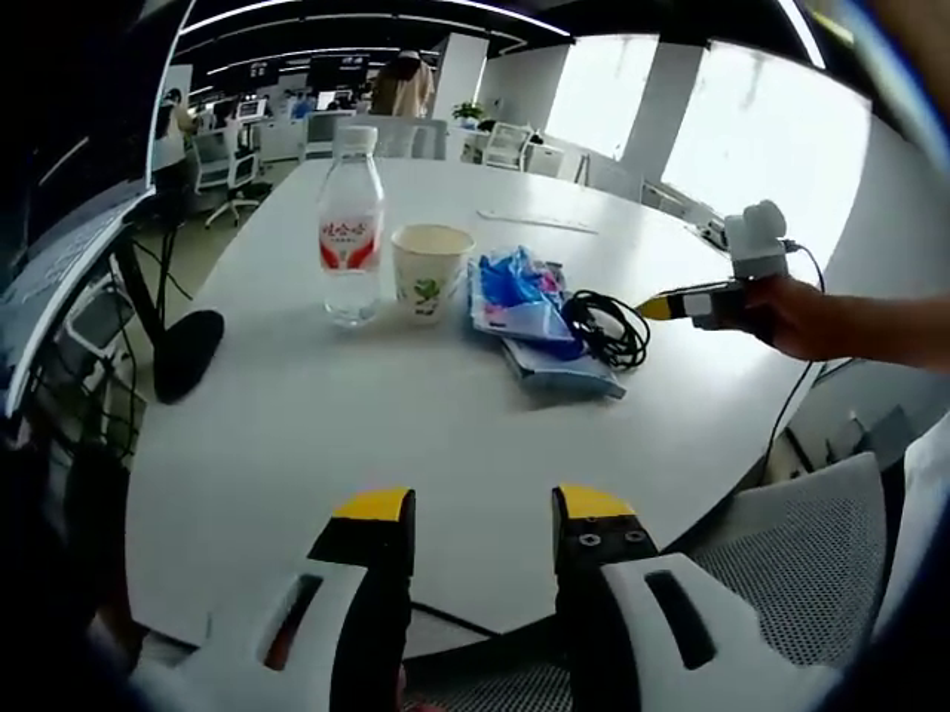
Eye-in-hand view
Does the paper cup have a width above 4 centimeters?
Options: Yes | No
Yes
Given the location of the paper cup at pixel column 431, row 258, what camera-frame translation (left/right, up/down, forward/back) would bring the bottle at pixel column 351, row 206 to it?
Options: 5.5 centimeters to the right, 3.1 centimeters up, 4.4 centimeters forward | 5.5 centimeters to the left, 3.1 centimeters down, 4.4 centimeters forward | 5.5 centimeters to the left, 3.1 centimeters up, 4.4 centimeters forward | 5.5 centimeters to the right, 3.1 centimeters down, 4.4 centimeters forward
5.5 centimeters to the right, 3.1 centimeters down, 4.4 centimeters forward
